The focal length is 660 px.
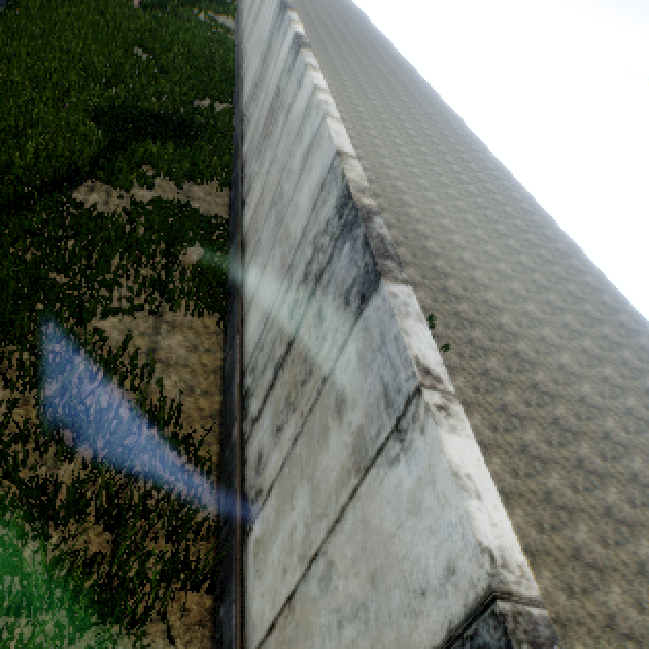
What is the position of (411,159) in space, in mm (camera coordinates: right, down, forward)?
(2720, -5497, 23292)

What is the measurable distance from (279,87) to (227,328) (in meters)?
4.62

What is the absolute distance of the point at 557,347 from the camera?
14.7 metres

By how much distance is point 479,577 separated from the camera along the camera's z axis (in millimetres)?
2606

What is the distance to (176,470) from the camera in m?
7.17

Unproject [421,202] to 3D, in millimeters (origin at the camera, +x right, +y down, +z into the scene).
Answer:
(2596, -3419, 19671)

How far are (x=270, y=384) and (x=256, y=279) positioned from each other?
264 cm

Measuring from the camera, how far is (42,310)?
342 inches

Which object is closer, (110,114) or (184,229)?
(184,229)

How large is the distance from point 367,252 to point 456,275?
11.4 metres

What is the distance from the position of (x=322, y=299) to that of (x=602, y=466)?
7.66m

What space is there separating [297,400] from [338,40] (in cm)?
3890

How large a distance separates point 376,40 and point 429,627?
47693mm

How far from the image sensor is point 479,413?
1126 cm

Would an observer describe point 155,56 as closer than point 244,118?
No

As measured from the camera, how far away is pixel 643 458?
12.1 metres

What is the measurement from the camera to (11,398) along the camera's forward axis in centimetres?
732

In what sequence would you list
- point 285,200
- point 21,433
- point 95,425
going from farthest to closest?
point 285,200, point 95,425, point 21,433

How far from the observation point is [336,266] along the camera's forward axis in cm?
552

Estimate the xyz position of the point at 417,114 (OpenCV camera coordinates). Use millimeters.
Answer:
(3750, -9021, 30097)

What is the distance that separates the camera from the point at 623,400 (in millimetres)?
13749

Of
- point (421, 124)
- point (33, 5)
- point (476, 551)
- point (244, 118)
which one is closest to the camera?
point (476, 551)

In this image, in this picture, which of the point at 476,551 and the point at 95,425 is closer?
the point at 476,551
